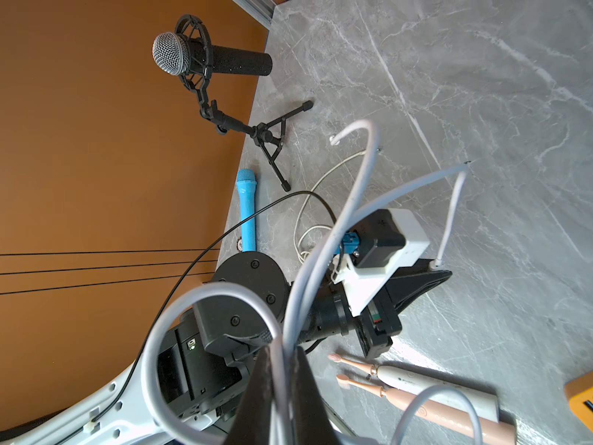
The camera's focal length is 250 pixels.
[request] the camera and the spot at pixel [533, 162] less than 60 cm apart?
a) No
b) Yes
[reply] b
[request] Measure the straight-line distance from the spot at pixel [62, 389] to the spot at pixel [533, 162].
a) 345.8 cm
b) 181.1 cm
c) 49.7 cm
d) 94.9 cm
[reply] d
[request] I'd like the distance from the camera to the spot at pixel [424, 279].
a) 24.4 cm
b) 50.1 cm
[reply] a
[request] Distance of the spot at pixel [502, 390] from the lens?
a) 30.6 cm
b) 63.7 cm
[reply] a
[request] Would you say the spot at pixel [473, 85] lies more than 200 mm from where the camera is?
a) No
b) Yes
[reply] b
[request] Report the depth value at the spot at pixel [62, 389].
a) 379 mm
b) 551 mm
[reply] b
